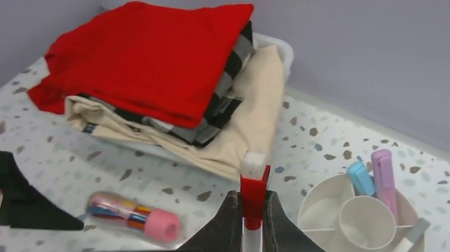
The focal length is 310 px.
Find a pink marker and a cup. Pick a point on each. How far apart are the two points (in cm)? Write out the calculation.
Pink marker: pixel (383, 170), depth: about 36.4 cm
Cup: pixel (366, 222), depth: about 36.3 cm
Gap in the image plane: about 6.4 cm
Depth gap = 36.4 - 36.3 = 0.1 cm
Total distance = sqrt(gap in the image plane^2 + depth gap^2) = sqrt(6.4^2 + 0.1^2) = 6.4 cm
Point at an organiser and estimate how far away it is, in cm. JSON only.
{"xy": [319, 205], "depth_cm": 39.9}
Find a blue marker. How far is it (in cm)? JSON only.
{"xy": [360, 178], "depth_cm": 37.7}
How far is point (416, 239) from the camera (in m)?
0.354
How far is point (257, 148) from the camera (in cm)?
37.9
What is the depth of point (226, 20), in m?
0.447
